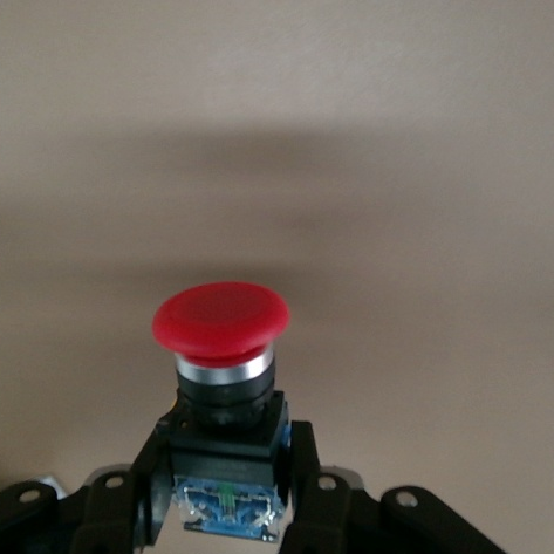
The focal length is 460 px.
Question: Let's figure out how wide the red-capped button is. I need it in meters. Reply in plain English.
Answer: My estimate is 0.038 metres.

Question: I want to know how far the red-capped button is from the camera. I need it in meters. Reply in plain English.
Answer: Depth: 0.124 metres.

